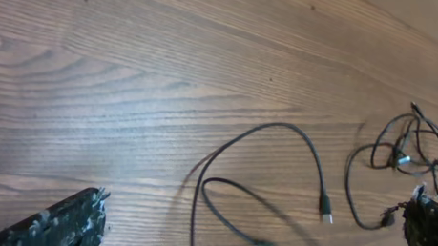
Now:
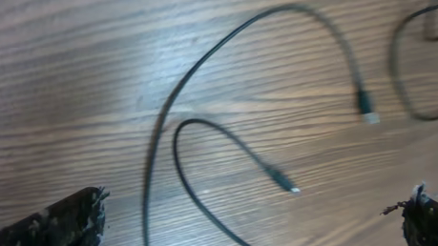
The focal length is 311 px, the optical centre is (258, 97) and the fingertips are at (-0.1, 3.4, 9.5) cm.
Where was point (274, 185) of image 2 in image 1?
out of view
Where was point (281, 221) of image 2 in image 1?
out of view
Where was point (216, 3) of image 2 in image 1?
[240, 114]
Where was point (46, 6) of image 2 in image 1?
[136, 94]
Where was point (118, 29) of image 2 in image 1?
[176, 119]
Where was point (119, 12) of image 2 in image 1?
[180, 108]
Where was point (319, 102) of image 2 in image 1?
[294, 199]
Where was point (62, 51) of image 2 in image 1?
[137, 126]
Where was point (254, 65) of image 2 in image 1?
[256, 162]
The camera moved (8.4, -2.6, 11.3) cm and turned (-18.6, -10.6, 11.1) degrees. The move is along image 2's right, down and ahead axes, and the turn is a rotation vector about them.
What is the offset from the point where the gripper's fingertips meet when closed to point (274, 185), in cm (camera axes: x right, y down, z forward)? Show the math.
Match in image 1: out of view, so can't triangulate
Estimated depth ~ 32.4 cm
Right of the camera = (x - centre x) * depth / focal length = (274 - 258) * 32.4 / 311 = 1.7 cm
Down from the camera = (y - centre y) * depth / focal length = (185 - 97) * 32.4 / 311 = 9.2 cm
From the fingertips = (right, down, depth) - fingertips = (1.7, 9.2, 32.4) - (-0.1, 3.4, 9.5) = (1.8, 5.8, 22.9) cm
Between the fingers? no
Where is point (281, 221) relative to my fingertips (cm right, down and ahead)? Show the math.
Match in image 1: out of view, so can't triangulate
Estimated depth ~ 32.9 cm
Right of the camera = (x - centre x) * depth / focal length = (281 - 258) * 32.9 / 311 = 2.4 cm
Down from the camera = (y - centre y) * depth / focal length = (221 - 97) * 32.9 / 311 = 13.1 cm
From the fingertips = (right, down, depth) - fingertips = (2.4, 13.1, 32.9) - (-0.1, 3.4, 9.5) = (2.5, 9.7, 23.4) cm
Between the fingers? no
